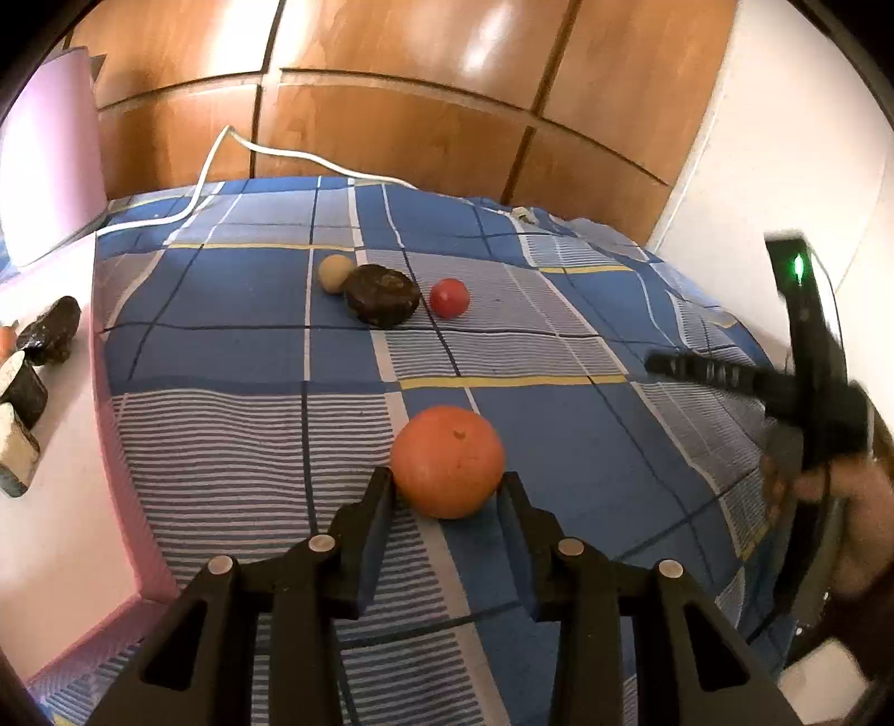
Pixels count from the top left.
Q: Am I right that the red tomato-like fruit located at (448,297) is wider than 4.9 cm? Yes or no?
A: No
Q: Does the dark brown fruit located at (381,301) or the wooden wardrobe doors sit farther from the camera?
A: The wooden wardrobe doors, it's more distant.
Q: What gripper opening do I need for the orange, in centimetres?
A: Approximately 3.7 cm.
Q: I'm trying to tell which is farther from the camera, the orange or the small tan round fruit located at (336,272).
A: The small tan round fruit, by depth.
